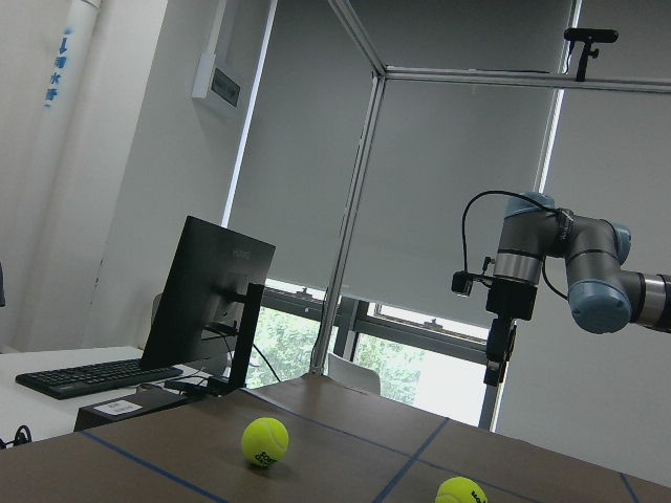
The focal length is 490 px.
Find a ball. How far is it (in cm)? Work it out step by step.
Pixel: (264, 442)
Opposite edges: (242, 434), (286, 448)
Apparent size = √((286 − 242)² + (448 − 434)²) = 46 px
Physical size ≈ 6.7 cm
Distance = focal length × physical size / apparent size = 490 × 6.7 / 46 = 71.4 cm
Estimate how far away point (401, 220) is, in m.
2.632
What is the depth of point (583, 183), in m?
2.278
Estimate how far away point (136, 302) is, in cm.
241.3
